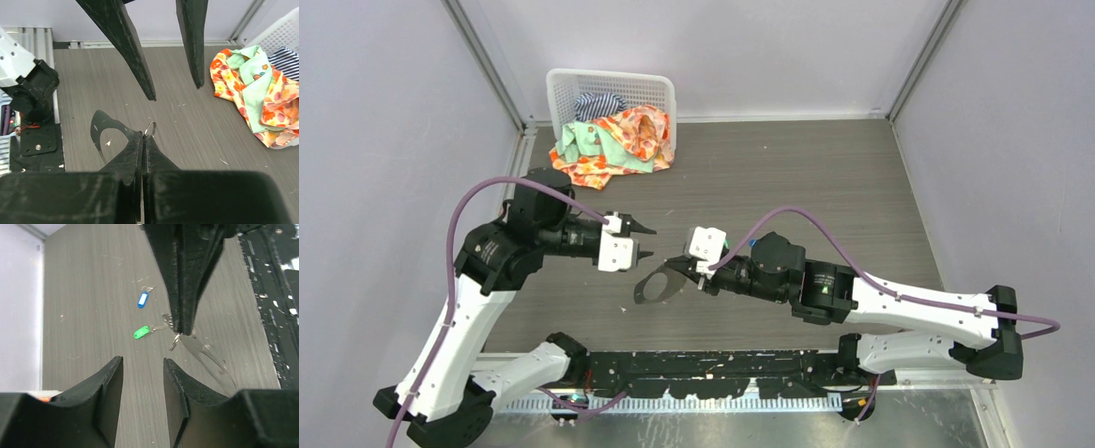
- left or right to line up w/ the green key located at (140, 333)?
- left
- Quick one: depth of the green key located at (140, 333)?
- roughly 0.546 meters
